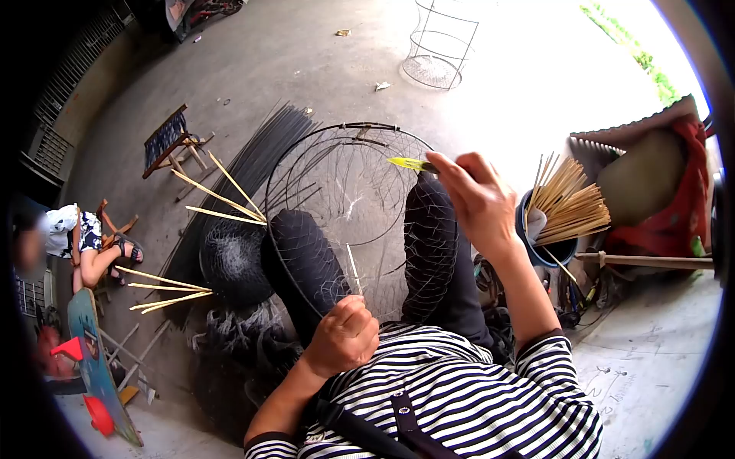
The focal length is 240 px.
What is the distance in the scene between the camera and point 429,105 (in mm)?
985

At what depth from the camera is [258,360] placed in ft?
1.871

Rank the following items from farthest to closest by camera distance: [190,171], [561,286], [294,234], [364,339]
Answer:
[190,171]
[561,286]
[294,234]
[364,339]

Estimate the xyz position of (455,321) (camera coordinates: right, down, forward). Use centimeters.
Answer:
(16.2, 17.4, 40.1)

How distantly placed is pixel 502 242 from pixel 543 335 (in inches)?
7.00

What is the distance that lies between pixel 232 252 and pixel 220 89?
117.2cm

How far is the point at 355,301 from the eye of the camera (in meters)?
0.308

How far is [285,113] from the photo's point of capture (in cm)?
96.7

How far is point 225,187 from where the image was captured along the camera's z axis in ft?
2.894

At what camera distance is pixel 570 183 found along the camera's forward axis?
51.8cm

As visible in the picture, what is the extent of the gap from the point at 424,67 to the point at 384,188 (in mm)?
795

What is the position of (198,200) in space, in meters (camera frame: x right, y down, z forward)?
(-0.793, -0.132, 0.876)

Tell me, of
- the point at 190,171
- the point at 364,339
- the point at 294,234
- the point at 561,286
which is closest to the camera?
the point at 364,339

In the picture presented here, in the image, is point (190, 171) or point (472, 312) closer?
point (472, 312)

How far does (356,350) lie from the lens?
0.879 feet

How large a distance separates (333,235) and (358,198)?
160 millimetres

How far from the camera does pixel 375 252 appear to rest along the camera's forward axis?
2.668 ft

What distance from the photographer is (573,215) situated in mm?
558

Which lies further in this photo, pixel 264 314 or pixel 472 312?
pixel 264 314

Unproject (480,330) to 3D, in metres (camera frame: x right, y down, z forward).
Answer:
(0.231, 0.212, 0.419)

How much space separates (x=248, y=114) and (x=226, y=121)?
0.147 m

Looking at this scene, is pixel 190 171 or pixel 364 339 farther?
pixel 190 171

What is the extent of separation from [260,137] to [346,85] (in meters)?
0.498
